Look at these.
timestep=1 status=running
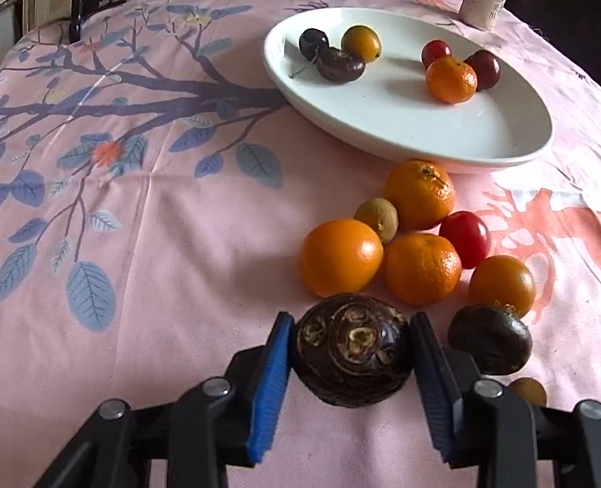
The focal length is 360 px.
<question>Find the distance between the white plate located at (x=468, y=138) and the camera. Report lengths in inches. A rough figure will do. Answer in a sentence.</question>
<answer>The camera sees the white plate located at (x=468, y=138) at a depth of 10 inches.</answer>
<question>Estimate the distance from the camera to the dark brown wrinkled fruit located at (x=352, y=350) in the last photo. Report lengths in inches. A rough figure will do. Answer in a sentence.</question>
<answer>Relative to the camera, the dark brown wrinkled fruit located at (x=352, y=350) in the last photo sits at a depth of 4 inches.</answer>
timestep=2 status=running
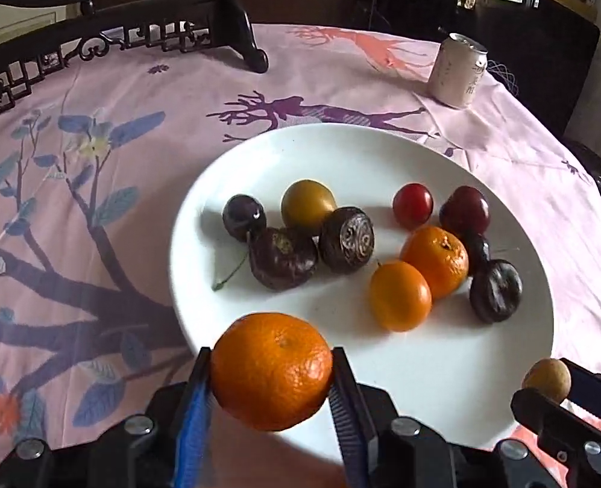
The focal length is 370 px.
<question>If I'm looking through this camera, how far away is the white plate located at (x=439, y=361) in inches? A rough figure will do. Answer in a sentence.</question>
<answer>Measured from the camera, the white plate located at (x=439, y=361) is 8 inches away.</answer>
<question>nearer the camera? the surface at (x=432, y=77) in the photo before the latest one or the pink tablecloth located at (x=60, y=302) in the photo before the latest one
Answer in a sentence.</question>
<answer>From the camera's viewpoint, the closer of the surface at (x=432, y=77) in the photo before the latest one and the pink tablecloth located at (x=60, y=302) in the photo before the latest one is the pink tablecloth located at (x=60, y=302) in the photo before the latest one.</answer>
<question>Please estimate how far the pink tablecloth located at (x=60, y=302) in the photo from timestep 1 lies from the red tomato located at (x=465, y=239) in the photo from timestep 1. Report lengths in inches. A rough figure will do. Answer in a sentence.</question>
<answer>The real-world distance between the pink tablecloth located at (x=60, y=302) in the photo from timestep 1 and the red tomato located at (x=465, y=239) in the photo from timestep 1 is approximately 9 inches.</answer>
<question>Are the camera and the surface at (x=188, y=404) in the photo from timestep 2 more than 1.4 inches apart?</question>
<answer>yes</answer>
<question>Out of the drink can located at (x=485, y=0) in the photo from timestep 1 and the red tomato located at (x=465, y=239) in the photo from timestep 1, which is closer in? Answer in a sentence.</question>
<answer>In the depth comparison of the drink can located at (x=485, y=0) in the photo from timestep 1 and the red tomato located at (x=465, y=239) in the photo from timestep 1, the closer one is the red tomato.</answer>
